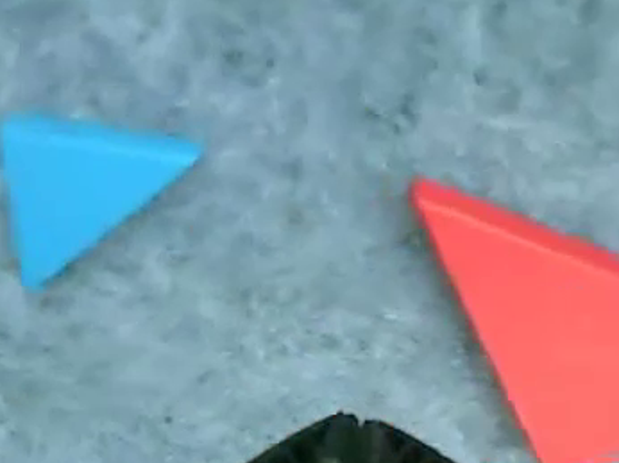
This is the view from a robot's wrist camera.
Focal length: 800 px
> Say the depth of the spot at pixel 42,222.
~152 mm.
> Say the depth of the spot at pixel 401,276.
~151 mm.
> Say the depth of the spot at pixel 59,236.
~153 mm.
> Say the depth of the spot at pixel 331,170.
~145 mm.
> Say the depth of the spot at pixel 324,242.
~152 mm.
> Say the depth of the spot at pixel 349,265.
~153 mm.
